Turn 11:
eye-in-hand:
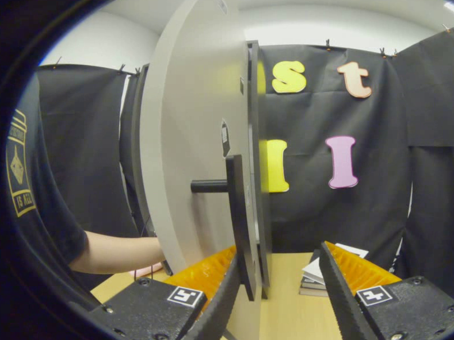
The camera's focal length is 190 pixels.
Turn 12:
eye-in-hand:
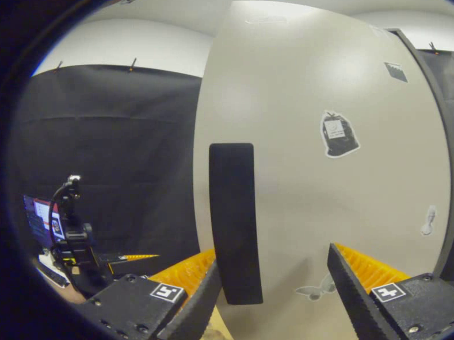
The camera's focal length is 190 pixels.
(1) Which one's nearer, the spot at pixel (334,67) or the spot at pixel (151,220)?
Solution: The spot at pixel (334,67) is nearer the lens.
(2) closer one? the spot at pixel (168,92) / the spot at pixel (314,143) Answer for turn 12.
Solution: That's the spot at pixel (314,143).
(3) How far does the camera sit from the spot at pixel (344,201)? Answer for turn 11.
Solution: 74.8 centimeters, roughly.
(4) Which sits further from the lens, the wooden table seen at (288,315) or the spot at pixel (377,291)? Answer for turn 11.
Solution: the wooden table seen at (288,315)
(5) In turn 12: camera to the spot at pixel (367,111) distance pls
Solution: Estimated at 16.9 centimeters.
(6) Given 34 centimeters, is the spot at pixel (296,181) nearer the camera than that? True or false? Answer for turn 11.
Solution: False.
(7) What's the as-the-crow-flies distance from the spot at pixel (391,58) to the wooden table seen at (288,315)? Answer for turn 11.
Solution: About 151.3 centimeters apart.
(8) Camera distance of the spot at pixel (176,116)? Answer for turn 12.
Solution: I'd estimate 106.7 centimeters.
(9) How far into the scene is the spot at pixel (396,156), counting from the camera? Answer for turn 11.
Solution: Roughly 63.7 centimeters from the viewpoint.
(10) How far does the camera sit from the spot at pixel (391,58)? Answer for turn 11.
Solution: Looks like 55.6 centimeters.
